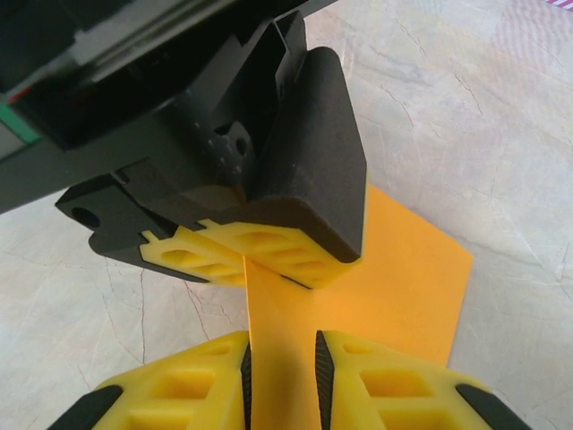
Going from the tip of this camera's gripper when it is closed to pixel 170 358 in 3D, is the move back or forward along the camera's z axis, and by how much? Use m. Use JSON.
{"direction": "back", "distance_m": 0.019}

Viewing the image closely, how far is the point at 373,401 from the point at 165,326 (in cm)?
10.5

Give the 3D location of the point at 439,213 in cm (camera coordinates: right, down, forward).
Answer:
(8.2, -0.1, 18.3)

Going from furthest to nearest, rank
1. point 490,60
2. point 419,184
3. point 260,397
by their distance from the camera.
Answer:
point 490,60 → point 419,184 → point 260,397

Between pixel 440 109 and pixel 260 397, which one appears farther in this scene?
pixel 440 109

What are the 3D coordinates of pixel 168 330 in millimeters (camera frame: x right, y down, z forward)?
(-46, 46, 141)

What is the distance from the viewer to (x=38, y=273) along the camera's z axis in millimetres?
154

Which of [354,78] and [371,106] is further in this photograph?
[354,78]

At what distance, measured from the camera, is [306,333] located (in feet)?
0.361

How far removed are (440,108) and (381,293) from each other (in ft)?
0.529

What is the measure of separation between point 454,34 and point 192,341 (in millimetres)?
339

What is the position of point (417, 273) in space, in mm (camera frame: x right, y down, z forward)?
(59, 25, 154)

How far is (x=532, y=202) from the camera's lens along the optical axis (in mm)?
190

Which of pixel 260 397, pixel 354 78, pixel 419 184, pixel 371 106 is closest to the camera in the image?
pixel 260 397

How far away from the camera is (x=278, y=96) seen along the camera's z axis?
0.075 meters

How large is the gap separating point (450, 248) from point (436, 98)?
0.438 ft

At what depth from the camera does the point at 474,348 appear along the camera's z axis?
0.140m

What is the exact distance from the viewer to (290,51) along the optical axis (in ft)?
0.266

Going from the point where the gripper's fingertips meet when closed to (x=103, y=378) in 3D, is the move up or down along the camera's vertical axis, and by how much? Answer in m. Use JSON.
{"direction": "down", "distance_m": 0.025}

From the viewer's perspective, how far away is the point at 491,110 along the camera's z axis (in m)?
0.243

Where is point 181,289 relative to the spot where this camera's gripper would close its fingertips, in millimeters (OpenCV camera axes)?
(-45, -3, 59)

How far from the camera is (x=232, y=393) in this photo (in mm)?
61

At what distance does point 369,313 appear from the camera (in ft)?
0.447

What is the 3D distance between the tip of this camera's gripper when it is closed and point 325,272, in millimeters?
22

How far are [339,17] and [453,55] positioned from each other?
0.112 m

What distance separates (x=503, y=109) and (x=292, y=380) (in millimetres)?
243
